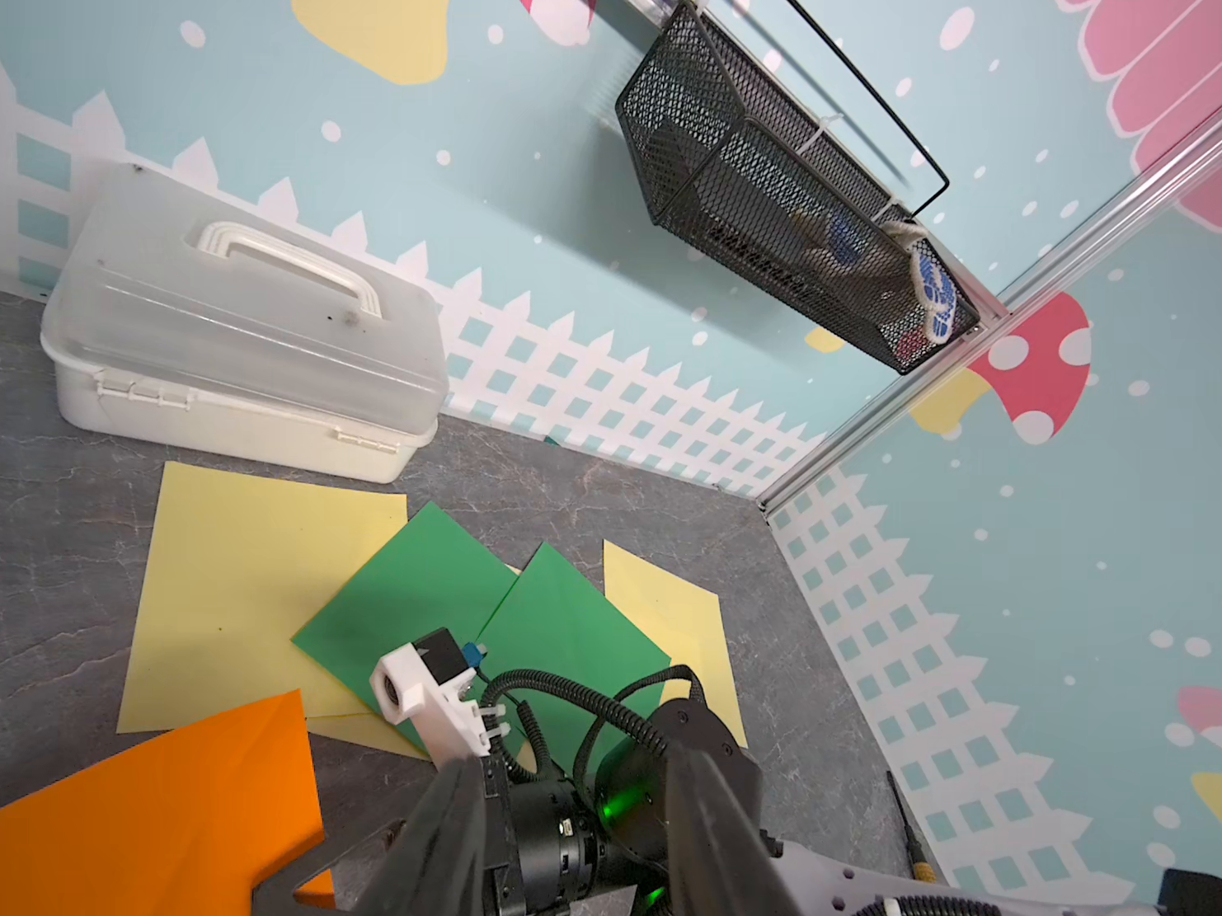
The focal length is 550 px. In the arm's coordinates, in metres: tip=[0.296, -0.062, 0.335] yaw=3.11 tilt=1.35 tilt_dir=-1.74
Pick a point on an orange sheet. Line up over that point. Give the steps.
Orange sheet: at (111, 833)
Going straight down, the gripper lands: below the image
Gap right in the image ~ -0.079 m
Gap up in the image ~ 0.039 m
Image right, in the arm's axes = (cos(yaw), sin(yaw)) = (cos(3.11), sin(3.11)) = (-1.000, 0.032)
Image up, in the arm's axes = (-sin(yaw), cos(yaw)) = (-0.032, -1.000)
Move = gap right * image right + gap up * image up = -0.079 * (-1.000, 0.032) + 0.039 * (-0.032, -1.000) = (0.078, -0.042) m
Target = tip + move = (0.296, -0.062) + (0.078, -0.042) = (0.374, -0.104) m
Distance to move = sqrt(0.078**2 + (-0.042)**2) = 0.089 m
Lined up to begin with (within 0.02 m)? 0.089 >= 0.02, so no
